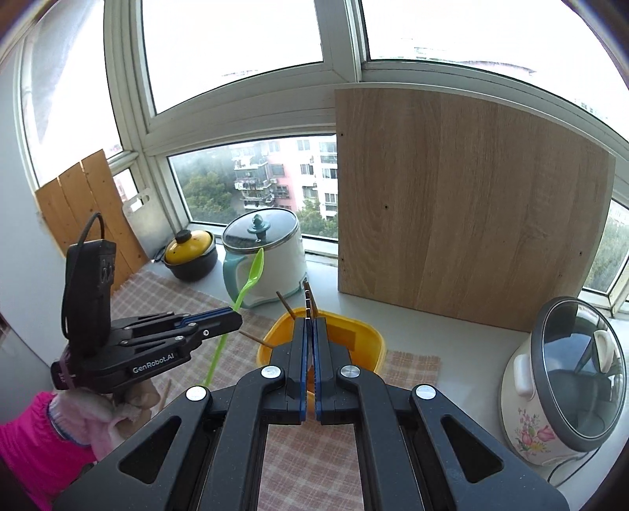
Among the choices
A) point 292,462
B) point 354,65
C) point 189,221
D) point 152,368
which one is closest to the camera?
point 152,368

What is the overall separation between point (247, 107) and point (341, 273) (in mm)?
412

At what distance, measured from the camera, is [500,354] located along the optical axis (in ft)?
1.107

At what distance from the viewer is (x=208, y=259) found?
0.620 metres

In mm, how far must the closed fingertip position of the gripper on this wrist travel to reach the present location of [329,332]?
219

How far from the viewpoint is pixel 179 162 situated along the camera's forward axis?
70.6cm

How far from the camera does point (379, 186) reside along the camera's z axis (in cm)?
38.3

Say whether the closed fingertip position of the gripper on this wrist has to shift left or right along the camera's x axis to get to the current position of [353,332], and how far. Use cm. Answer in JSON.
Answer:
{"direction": "right", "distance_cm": 5.7}

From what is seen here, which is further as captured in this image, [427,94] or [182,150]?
[182,150]

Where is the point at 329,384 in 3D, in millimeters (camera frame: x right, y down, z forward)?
(7, 43, 77)

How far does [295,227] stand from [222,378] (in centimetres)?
32.8

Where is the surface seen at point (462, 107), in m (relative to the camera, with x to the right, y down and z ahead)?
(0.227, -0.229, 0.252)

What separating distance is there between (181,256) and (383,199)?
0.507m

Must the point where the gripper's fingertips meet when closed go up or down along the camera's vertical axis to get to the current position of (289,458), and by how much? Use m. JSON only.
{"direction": "down", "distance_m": 0.257}

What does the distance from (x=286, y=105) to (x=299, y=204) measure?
0.905ft

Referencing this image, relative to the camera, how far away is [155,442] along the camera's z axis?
44 mm

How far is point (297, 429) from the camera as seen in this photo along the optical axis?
31.0cm

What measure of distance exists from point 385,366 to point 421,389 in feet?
1.155

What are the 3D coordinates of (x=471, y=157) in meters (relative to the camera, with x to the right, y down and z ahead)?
(0.247, -0.159, 0.284)

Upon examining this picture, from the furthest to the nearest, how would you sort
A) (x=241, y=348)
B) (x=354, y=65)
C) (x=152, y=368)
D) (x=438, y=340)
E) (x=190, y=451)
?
(x=241, y=348) → (x=438, y=340) → (x=354, y=65) → (x=152, y=368) → (x=190, y=451)

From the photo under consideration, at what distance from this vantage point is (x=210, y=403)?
0.065 metres

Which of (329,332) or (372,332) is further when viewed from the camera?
(329,332)

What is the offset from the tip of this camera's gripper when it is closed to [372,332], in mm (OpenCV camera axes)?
(77, 51, 155)

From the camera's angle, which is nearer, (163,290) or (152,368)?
(152,368)

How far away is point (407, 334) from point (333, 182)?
369 mm

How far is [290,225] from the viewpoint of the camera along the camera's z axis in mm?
492

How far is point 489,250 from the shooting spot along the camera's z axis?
335 millimetres
